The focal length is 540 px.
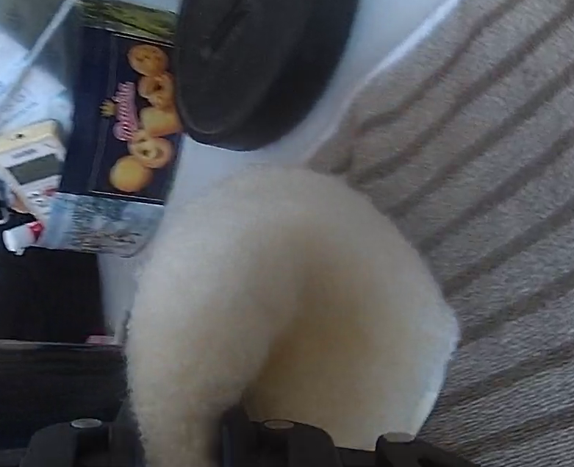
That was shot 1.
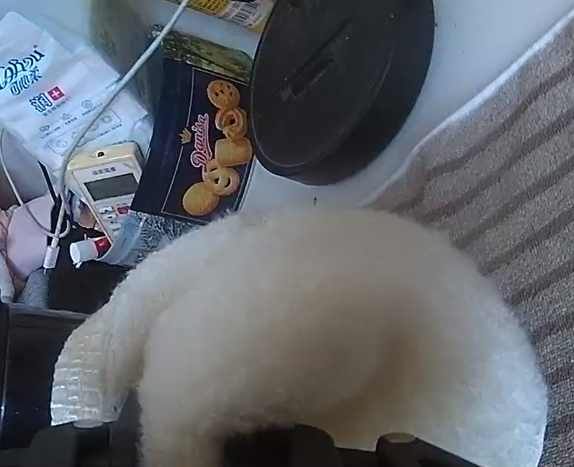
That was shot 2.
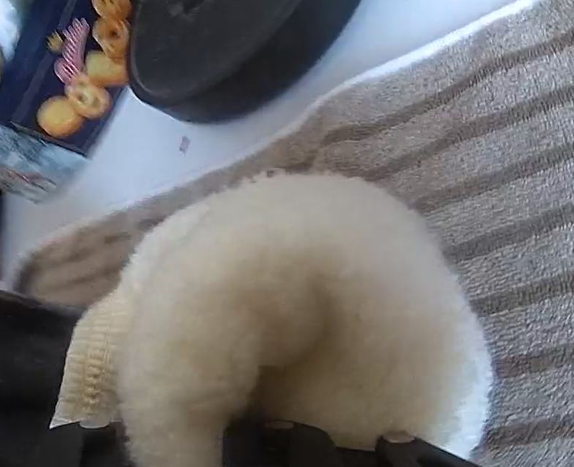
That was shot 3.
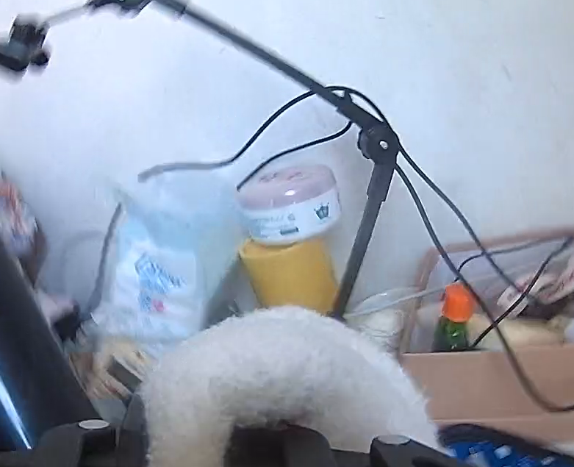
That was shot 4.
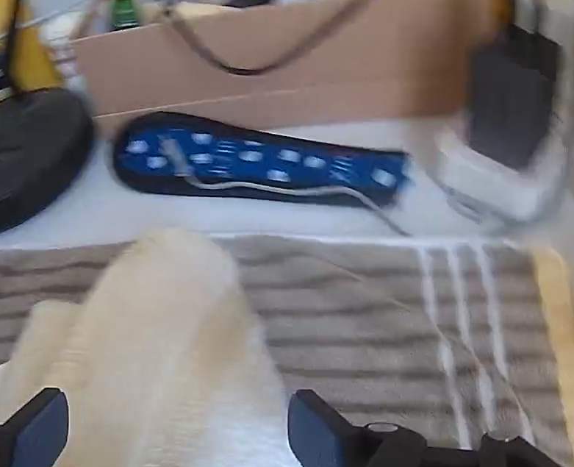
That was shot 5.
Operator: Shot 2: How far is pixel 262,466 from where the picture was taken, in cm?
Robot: Roughly 9 centimetres from the viewpoint.
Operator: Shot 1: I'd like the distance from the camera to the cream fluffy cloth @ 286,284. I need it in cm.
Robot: Its depth is about 12 centimetres.
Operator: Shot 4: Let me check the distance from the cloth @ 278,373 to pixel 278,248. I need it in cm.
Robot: Roughly 42 centimetres in a straight line.
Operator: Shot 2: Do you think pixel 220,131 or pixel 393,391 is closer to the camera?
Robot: Pixel 393,391 is closer.
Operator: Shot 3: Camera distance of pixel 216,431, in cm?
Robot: The depth is 9 centimetres.
